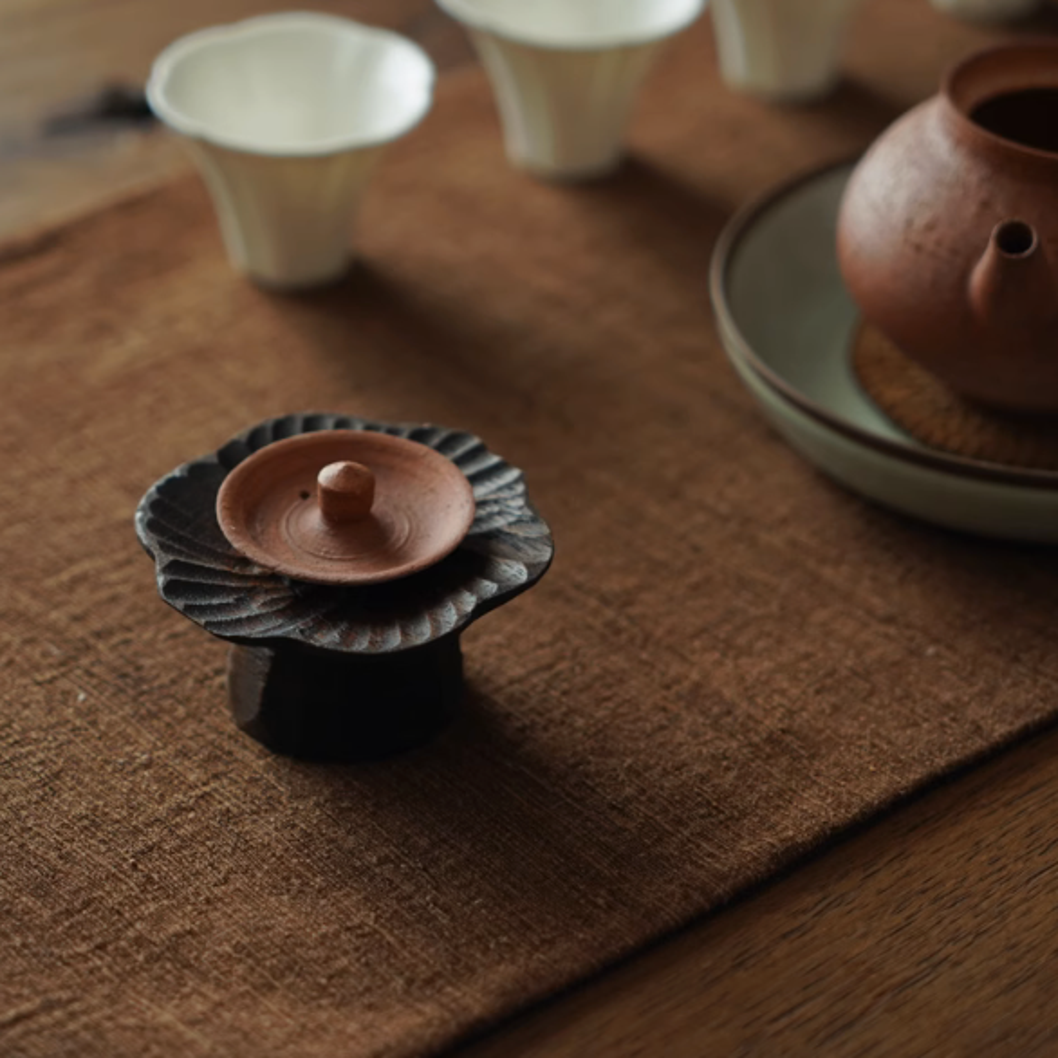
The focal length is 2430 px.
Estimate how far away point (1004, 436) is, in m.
0.572
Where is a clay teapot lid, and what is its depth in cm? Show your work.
Position in the image: (345, 506)
Opposite edges: (217, 508), (473, 506)
Span in the image = sqrt((473 - 217)^2 + (508 - 506)^2) = 256 px
True span: about 5.2 cm
Distance from the camera = focal length * true span / span in the image = 2430 * 5.2 / 256 = 49.4 cm
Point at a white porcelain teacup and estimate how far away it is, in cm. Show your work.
Position in the image: (289, 132)
Opposite edges: (268, 284), (307, 13)
Span in the image = sqrt((307 - 268)^2 + (284 - 13)^2) = 274 px
True span: about 7.3 cm
Distance from the camera = focal length * true span / span in the image = 2430 * 7.3 / 274 = 64.7 cm
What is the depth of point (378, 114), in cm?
65.6
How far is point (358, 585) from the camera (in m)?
0.475
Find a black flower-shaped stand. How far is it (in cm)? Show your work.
Position in the image: (342, 631)
Opposite edges: (161, 594), (533, 584)
Span in the image = sqrt((533 - 161)^2 + (594 - 584)^2) = 372 px
True span: about 7.5 cm
Distance from the camera = focal length * true span / span in the image = 2430 * 7.5 / 372 = 49.0 cm
